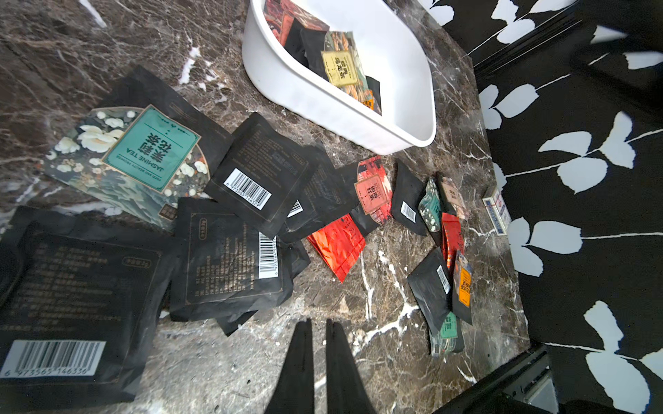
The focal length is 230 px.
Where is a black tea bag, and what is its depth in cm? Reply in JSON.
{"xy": [261, 177], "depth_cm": 19.7}
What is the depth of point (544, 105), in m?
0.597
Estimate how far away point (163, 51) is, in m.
0.184
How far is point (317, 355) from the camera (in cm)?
20.7
